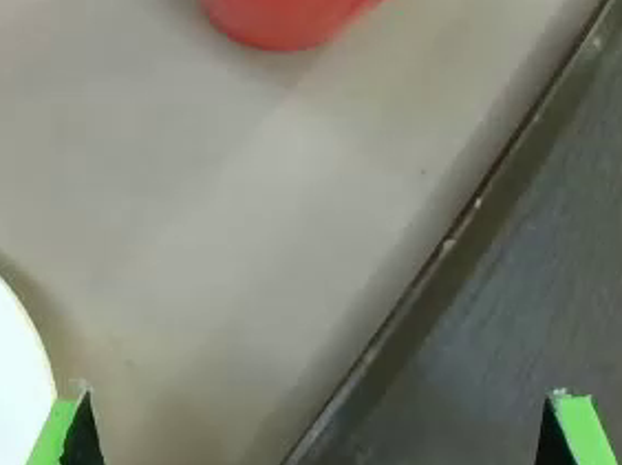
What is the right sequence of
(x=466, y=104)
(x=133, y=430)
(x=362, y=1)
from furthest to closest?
1. (x=466, y=104)
2. (x=133, y=430)
3. (x=362, y=1)

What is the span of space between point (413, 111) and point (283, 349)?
9.0cm

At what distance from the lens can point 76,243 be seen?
0.807 feet

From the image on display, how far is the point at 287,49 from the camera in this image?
255 millimetres

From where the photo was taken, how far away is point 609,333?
10.29 inches

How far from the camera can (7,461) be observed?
188mm

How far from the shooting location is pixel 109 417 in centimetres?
24.1

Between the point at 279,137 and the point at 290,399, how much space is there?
84mm

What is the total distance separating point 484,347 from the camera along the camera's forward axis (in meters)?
0.255

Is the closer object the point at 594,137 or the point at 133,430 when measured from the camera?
the point at 133,430

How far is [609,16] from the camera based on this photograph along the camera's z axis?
256mm

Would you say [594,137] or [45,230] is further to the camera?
[594,137]

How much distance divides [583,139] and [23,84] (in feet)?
0.630

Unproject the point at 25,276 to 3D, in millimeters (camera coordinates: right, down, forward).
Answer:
(-90, 15, 243)

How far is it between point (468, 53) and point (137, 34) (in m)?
0.114

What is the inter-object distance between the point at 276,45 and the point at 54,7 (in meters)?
0.077

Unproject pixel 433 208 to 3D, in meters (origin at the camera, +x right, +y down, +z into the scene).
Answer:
(0.040, -0.008, 0.263)

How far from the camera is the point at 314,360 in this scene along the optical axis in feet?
0.827

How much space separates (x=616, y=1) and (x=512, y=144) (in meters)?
0.066

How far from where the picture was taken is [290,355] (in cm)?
25.1

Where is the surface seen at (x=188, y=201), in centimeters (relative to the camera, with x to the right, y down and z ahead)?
(-3.9, -1.0, 25.2)

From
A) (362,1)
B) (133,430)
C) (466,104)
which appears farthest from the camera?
(466,104)

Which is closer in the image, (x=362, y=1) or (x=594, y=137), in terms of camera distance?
(x=362, y=1)
